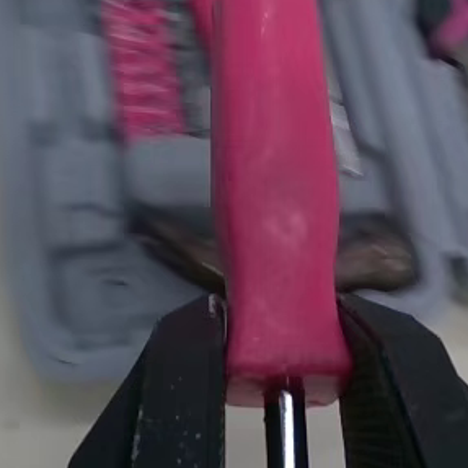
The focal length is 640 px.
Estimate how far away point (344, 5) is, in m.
0.204
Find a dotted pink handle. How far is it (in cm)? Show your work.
Pixel: (278, 206)
Edges: (213, 185), (337, 176)
Apparent size = sqrt((337 - 213)**2 + (185 - 176)**2) = 124 px
Actual size ~ 2.0 cm
Depth = focal length * actual size / apparent size = 640 * 2.0 / 124 = 10.3 cm
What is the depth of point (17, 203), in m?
0.167
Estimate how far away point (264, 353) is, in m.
0.086
